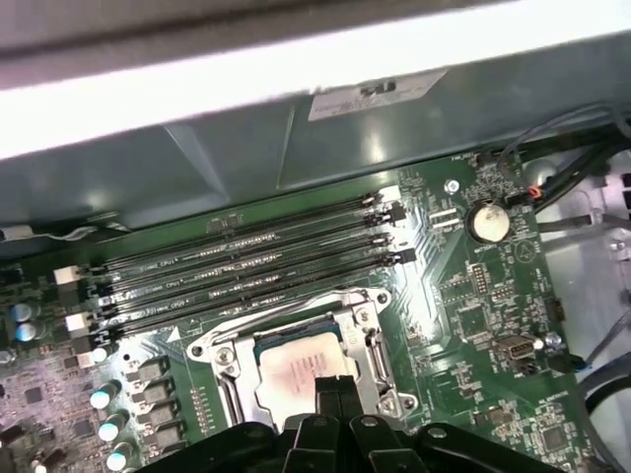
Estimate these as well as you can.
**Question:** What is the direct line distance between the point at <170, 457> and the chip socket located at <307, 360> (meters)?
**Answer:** 0.101

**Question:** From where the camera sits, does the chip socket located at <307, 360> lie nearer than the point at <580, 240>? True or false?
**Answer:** true

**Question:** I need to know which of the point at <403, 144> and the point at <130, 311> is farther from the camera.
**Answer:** point at <130, 311>

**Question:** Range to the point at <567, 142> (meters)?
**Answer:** 0.233

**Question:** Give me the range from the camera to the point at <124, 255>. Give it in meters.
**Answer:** 0.183

